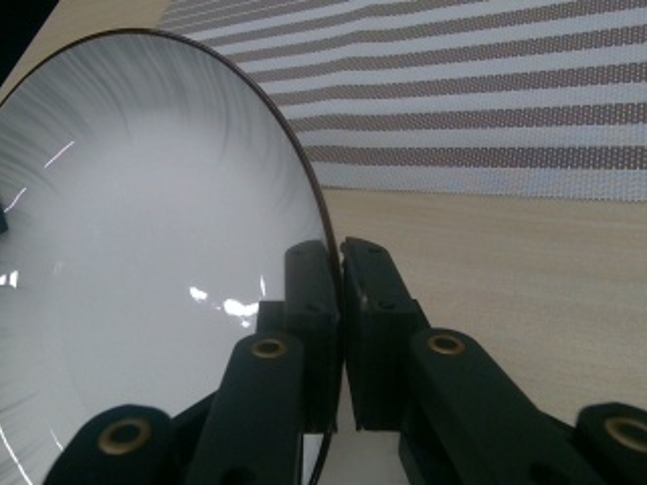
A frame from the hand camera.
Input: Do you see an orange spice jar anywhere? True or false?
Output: false
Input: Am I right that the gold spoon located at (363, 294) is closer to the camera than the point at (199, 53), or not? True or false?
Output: no gold spoon visible
